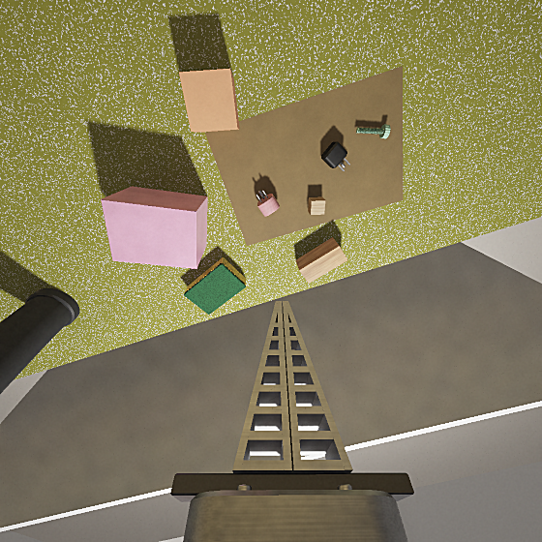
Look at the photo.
From the lens, the point at (x=23, y=255) is about 45.0 cm away.
The Euclidean distance from the cube at pixel (x=210, y=100) to the charger at pixel (x=267, y=203) measures 15.8 cm.
For the cube at pixel (x=210, y=100) versus the block at pixel (x=316, y=205), closer to the camera is the cube.
The distance between the lens and the point at (x=401, y=226) is 47.1 cm.
The range from the camera to the box at pixel (x=156, y=226) is 34.2 cm.
The plug at pixel (x=335, y=156) is at a depth of 37.6 cm.
The box at pixel (x=156, y=226) and the plug at pixel (x=335, y=156) are 29.3 cm apart.
